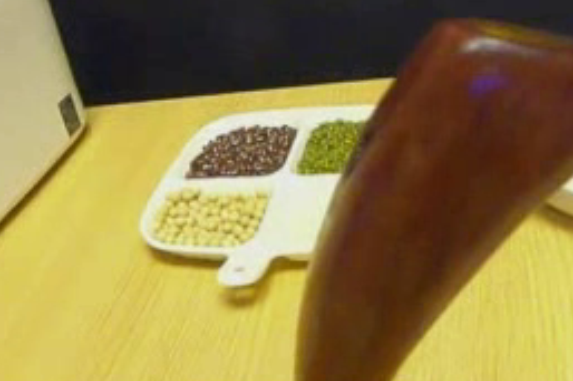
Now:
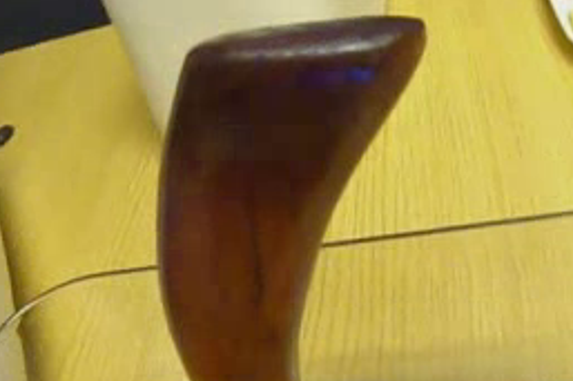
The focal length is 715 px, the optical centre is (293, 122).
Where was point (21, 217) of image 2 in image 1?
out of view
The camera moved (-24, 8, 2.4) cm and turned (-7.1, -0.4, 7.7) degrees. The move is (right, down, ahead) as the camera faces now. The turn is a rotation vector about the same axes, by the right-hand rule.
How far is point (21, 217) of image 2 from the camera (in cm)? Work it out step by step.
Match in image 1: out of view, so can't triangulate
Depth ~ 43.3 cm
